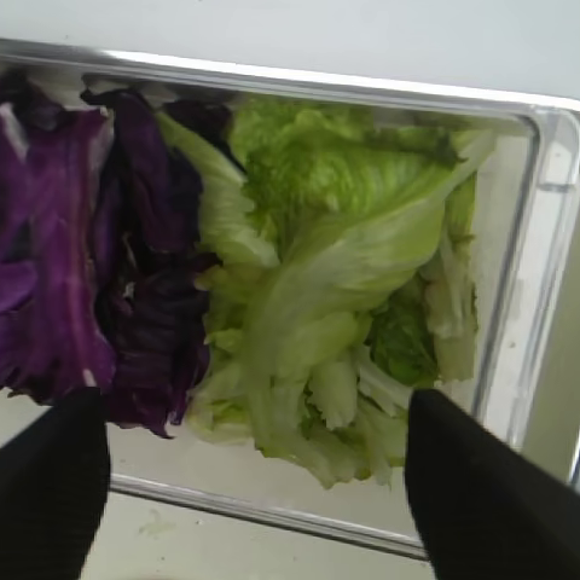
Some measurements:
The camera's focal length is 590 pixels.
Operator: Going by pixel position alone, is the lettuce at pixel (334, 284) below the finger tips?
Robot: no
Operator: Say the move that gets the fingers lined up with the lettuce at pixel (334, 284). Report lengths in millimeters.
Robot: right by 23 and up by 8
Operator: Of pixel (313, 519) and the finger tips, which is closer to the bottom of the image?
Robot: pixel (313, 519)
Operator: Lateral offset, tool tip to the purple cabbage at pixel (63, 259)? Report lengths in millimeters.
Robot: left by 64
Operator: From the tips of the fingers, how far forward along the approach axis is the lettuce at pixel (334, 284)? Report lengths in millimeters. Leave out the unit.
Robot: 59
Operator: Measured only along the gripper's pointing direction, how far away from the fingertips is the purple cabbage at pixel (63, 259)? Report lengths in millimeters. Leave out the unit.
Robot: 85
